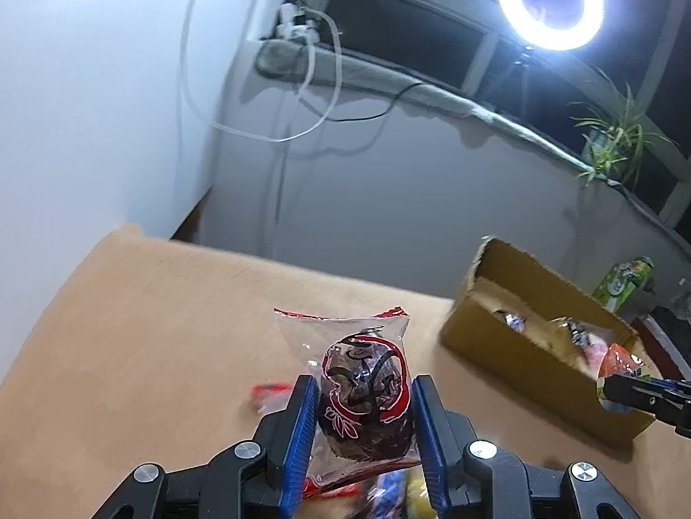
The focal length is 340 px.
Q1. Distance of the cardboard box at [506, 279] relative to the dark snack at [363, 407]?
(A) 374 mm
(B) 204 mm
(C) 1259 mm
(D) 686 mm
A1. A

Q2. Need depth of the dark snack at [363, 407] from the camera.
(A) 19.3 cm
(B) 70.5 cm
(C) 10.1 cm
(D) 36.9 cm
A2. C

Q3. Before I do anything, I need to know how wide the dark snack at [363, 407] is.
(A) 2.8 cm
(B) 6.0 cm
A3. A

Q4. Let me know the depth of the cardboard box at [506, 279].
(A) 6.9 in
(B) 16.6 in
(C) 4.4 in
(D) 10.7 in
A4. B

